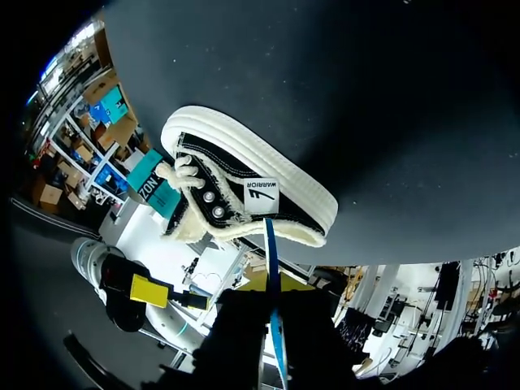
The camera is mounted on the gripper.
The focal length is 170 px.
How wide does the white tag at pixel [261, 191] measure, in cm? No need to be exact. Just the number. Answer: 3
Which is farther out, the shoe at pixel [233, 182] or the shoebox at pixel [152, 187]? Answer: shoebox
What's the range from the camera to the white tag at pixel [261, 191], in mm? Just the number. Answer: 154
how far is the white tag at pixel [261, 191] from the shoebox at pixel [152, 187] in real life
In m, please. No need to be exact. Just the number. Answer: 0.44
